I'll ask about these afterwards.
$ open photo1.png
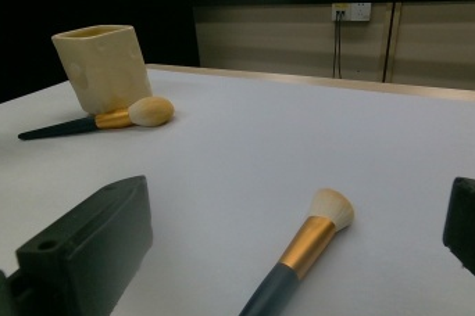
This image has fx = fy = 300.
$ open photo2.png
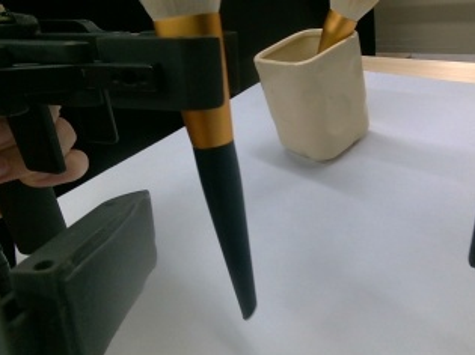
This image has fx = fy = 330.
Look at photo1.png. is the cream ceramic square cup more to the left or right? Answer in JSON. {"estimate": "left"}
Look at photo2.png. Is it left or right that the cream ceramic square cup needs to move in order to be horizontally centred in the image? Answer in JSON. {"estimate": "left"}
